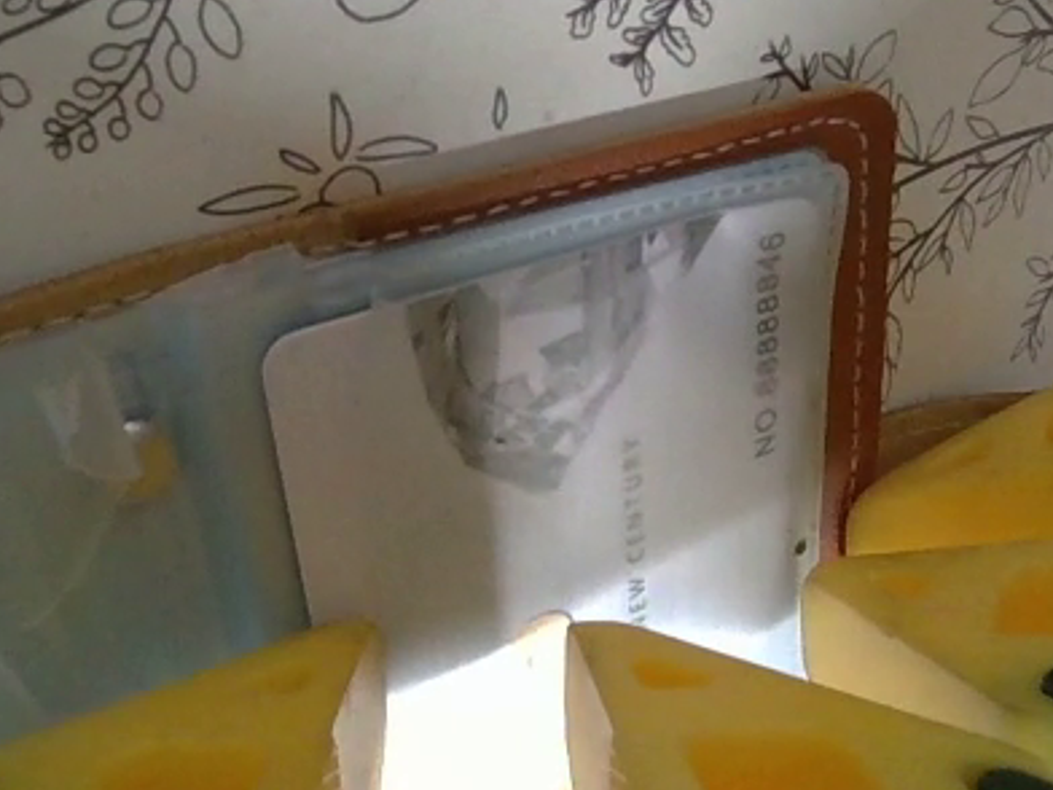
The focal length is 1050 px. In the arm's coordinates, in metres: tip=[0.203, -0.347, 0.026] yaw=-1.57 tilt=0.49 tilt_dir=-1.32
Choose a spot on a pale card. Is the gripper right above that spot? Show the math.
Pale card: at (640, 447)
Spot straight below the gripper: (462, 643)
Gap right in the image ≈ 0.019 m
Gap up in the image ≈ 0.015 m
Image right, in the arm's axes = (cos(yaw), sin(yaw)) = (cos(-1.57), sin(-1.57)) = (0.001, -1.000)
Image up, in the arm's axes = (-sin(yaw), cos(yaw)) = (1.000, 0.001)
Move = gap right × image right + gap up × image up = 0.019 × (0.001, -1.000) + 0.015 × (1.000, 0.001) = (0.015, -0.019) m
Target = tip + move = (0.203, -0.347) + (0.015, -0.019) = (0.218, -0.366) m
Distance to move = √(0.015² + (-0.019)²) = 0.024 m
Lined up (within 0.02 m)? 0.024 ≥ 0.02, so no
